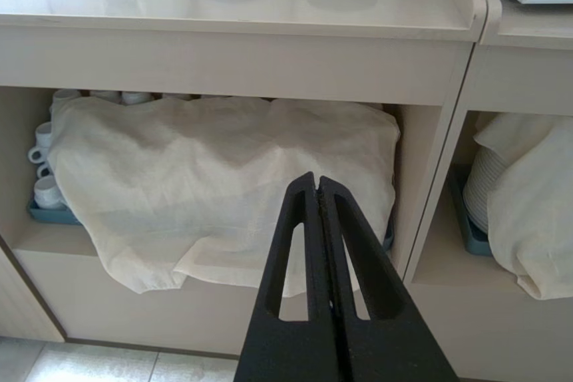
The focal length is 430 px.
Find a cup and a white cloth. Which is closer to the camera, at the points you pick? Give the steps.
Cup: pixel (49, 200), depth ≈ 94.3 cm
White cloth: pixel (176, 168), depth ≈ 85.3 cm
Depths: 85.3 < 94.3
Answer: white cloth
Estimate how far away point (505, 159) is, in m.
0.790
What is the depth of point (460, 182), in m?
1.011
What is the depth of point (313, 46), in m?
0.542
